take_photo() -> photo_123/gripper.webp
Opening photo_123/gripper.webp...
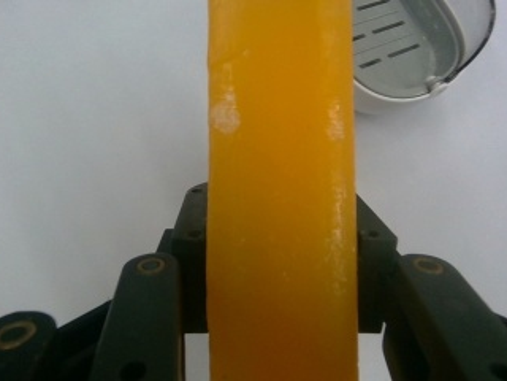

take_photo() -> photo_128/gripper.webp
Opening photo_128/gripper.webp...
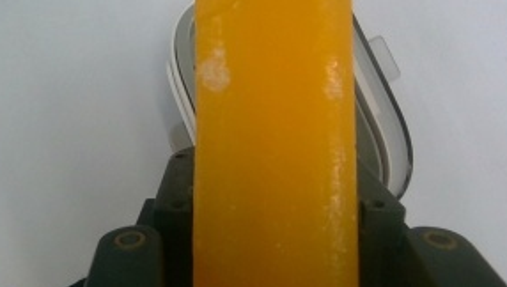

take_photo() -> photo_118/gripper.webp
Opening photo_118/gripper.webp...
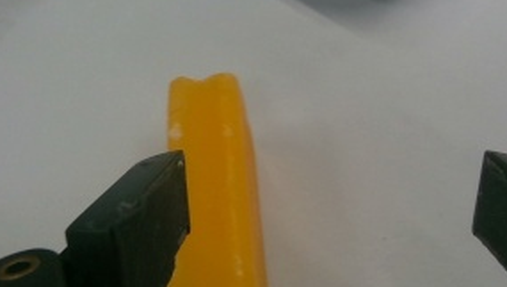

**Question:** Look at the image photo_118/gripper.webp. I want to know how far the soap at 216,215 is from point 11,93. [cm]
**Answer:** 19.9

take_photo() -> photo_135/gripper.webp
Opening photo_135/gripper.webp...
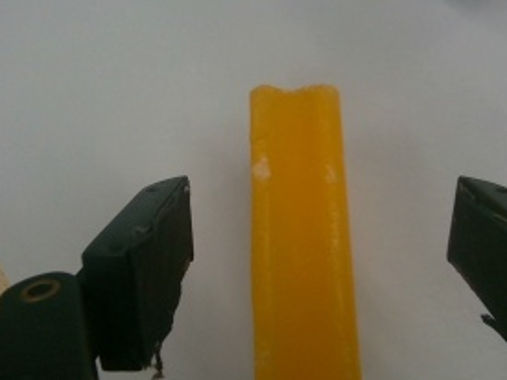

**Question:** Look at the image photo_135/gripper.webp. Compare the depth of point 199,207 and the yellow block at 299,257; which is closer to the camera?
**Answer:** yellow block at 299,257

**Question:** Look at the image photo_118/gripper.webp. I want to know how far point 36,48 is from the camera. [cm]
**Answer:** 28.1

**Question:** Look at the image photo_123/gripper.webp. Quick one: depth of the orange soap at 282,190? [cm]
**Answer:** 6.9

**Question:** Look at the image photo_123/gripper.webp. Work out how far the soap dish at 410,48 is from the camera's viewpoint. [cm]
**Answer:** 19.6

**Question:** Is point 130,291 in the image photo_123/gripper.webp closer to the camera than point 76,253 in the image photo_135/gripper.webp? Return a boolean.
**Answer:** True

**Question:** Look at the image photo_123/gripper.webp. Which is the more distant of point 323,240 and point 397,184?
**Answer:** point 397,184

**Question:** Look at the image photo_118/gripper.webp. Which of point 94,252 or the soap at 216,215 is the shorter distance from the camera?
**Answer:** point 94,252

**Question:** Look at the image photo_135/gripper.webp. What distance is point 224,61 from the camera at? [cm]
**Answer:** 20.5

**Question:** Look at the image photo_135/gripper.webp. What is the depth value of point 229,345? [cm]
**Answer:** 17.4

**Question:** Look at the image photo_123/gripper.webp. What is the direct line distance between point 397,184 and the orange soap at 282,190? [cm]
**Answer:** 16.8

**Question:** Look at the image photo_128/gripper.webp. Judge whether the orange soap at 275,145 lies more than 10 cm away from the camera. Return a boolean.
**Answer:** False

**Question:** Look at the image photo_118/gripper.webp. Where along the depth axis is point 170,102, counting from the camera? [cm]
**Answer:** 16.0

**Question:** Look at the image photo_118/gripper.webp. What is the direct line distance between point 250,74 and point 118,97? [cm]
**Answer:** 8.3

